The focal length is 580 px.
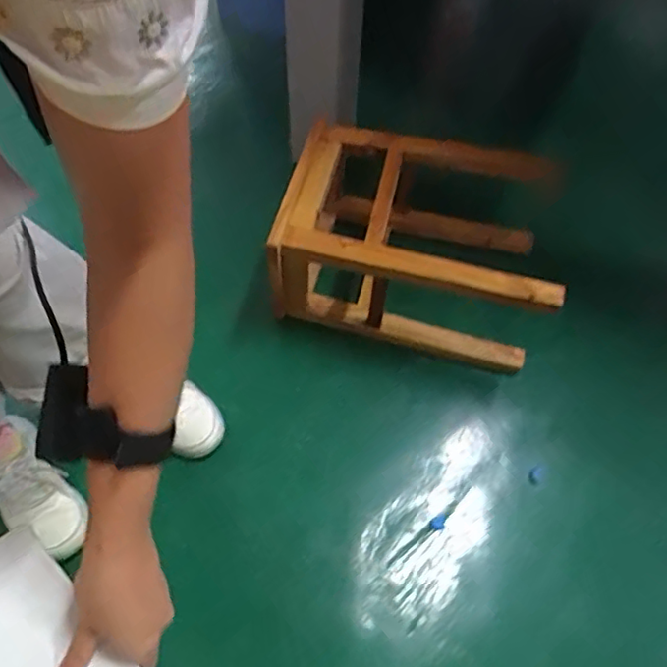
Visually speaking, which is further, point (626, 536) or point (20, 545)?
point (626, 536)

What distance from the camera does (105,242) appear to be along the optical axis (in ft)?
1.15

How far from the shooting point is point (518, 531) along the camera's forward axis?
92.4 centimetres

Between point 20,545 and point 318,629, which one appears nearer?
point 20,545

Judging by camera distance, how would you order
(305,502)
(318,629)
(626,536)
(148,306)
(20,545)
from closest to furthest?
1. (148,306)
2. (20,545)
3. (318,629)
4. (305,502)
5. (626,536)

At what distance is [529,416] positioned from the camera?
117.6 centimetres

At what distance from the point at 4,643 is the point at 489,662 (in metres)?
0.66

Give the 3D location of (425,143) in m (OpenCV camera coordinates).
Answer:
(0.157, -0.322, 1.003)

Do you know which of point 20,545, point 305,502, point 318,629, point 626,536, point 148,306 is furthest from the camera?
point 626,536

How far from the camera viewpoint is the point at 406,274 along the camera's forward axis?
2.970 ft

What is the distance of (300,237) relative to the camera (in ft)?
3.00

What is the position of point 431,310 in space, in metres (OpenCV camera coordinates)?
(0.202, -0.046, 1.208)

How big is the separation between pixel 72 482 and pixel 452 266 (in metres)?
0.65

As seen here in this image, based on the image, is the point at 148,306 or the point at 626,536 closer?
the point at 148,306

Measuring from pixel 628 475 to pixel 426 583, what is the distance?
542 millimetres

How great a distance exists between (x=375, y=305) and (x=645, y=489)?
64.0 cm

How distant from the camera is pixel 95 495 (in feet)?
1.25

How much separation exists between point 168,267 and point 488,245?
0.97 metres

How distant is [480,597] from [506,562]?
7.5 centimetres

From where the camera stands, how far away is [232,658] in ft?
2.68

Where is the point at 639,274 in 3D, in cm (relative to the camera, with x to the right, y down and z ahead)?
(66.1, -12.7, 127.7)

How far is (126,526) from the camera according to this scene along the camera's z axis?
15.06 inches

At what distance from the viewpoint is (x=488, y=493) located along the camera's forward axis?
0.92 m
